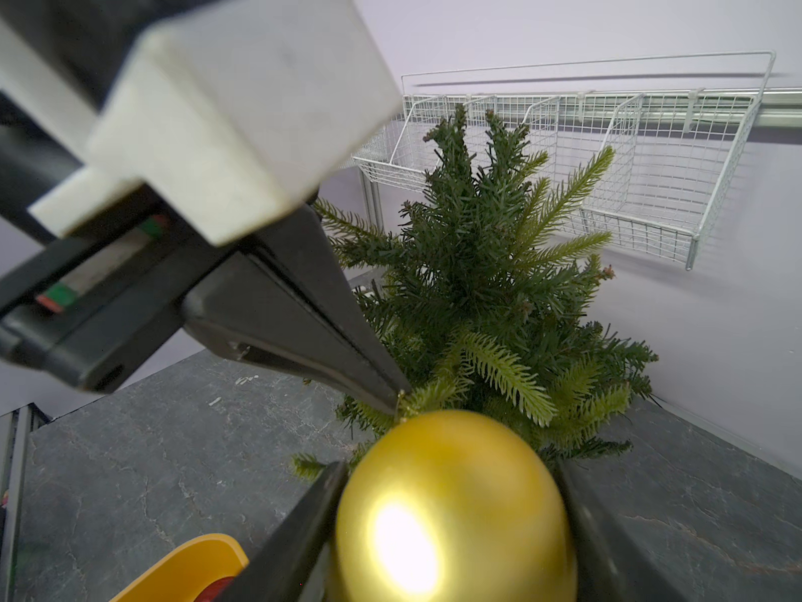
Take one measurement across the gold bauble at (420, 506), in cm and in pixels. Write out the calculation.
Physical size ≈ 5.1 cm
Endpoints: (339, 506), (563, 506)
Apparent size = 563 − 339 = 224 px
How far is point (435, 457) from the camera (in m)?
0.075
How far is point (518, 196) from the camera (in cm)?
23.4
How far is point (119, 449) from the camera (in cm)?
51.0
